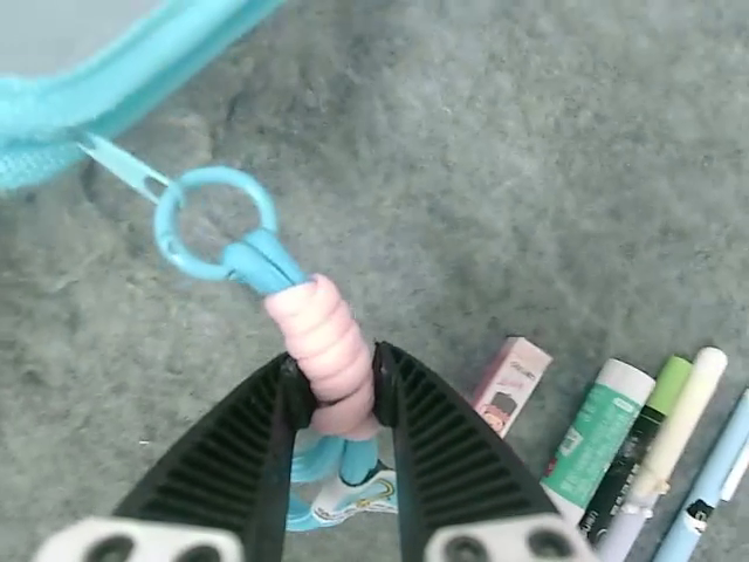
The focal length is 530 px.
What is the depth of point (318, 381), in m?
0.121
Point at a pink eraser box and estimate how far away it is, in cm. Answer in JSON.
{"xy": [509, 381], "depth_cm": 20.9}
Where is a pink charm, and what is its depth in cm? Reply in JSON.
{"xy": [322, 334], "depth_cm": 11.9}
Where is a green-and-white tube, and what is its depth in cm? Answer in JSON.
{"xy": [591, 439], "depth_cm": 21.3}
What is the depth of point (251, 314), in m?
0.206
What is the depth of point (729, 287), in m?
0.245
